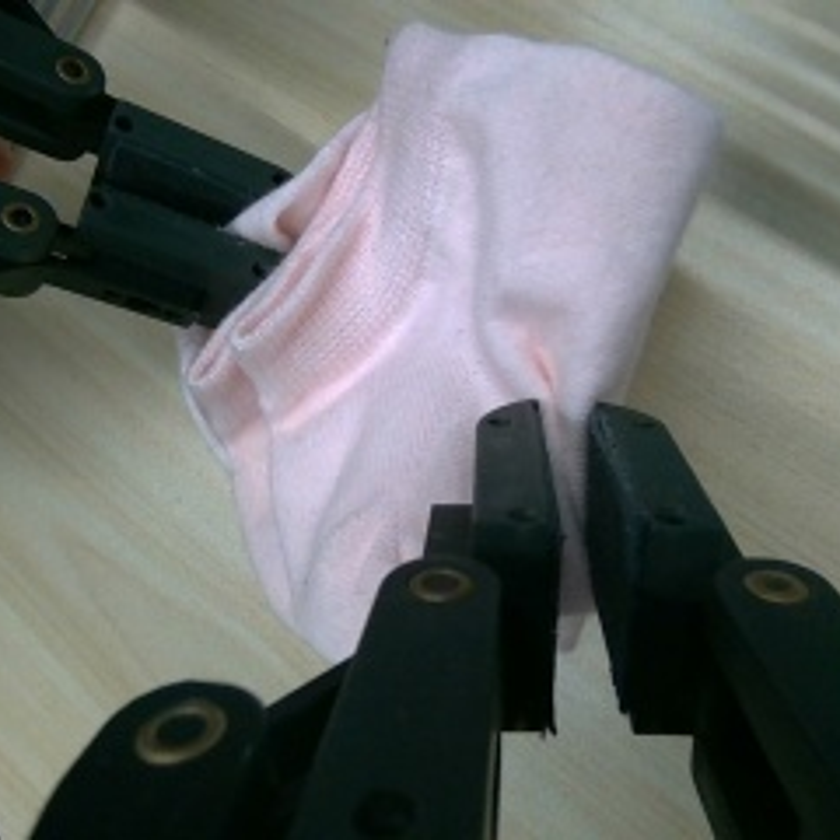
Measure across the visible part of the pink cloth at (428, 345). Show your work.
Actual size ≈ 5.4 cm
Endpoints: (252, 297), (620, 397)
Size in pixels = √((620 - 252)² + (397 - 297)²) = 381 px
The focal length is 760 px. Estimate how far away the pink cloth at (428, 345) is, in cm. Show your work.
Depth = focal length · actual size / size in pixels = 760 · 5.4 / 381 = 10.8 cm
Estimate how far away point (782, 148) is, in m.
0.138
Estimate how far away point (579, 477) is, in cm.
9.7
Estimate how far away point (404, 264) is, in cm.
10.5
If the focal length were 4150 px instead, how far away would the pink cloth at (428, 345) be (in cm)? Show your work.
Depth = focal length · actual size / size in pixels = 4150 · 5.4 / 381 = 58.8 cm
